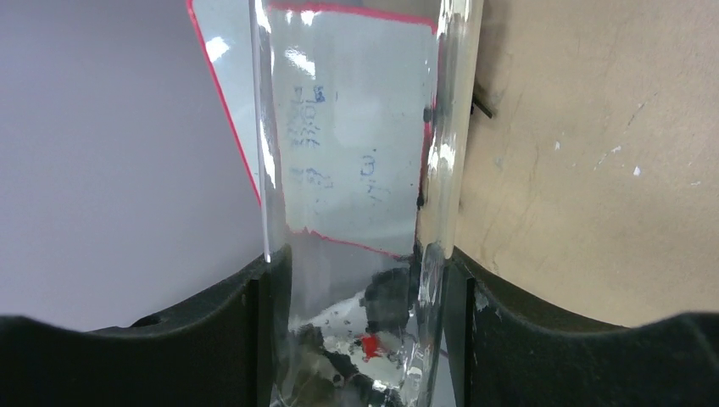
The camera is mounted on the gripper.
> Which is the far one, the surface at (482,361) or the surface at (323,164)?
The surface at (323,164)
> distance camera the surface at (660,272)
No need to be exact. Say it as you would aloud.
Twenty-seven centimetres
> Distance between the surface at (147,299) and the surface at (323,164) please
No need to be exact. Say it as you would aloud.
Eighty centimetres
